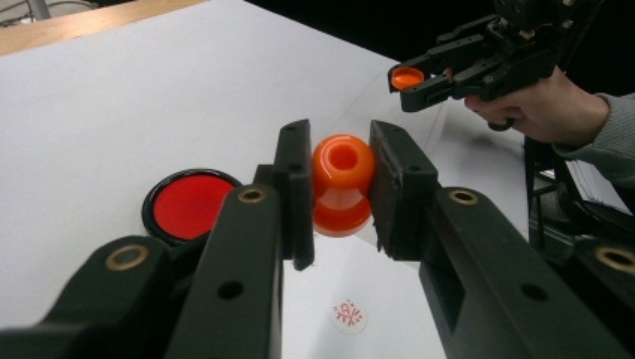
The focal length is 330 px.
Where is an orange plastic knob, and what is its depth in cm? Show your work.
Location: (342, 160)
Edge pixels: (342, 135), (342, 235)
Apparent size = 235 - 135 = 100 px
Real size ~ 3.3 cm
Depth = focal length * real size / apparent size = 330 * 3.3 / 100 = 10.9 cm
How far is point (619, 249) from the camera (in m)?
0.062
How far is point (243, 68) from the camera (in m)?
0.380
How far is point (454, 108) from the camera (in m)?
0.415
